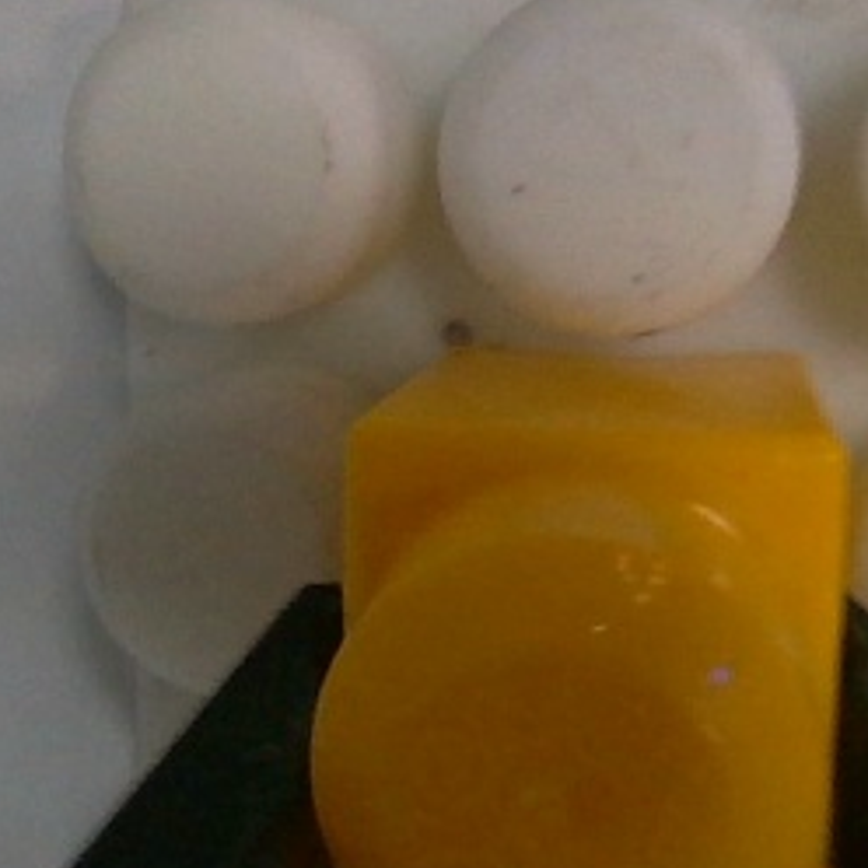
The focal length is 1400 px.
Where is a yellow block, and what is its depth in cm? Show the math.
Position in the image: (586, 733)
Opposite edges: (311, 772), (829, 785)
Size in pixels = √((829 - 311)² + (785 - 772)²) = 518 px
True size ≈ 2.8 cm
Depth = focal length · true size / size in pixels = 1400 · 2.8 / 518 = 7.6 cm
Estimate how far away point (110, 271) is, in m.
0.112
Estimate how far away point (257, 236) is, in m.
0.107
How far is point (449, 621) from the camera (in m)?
0.073
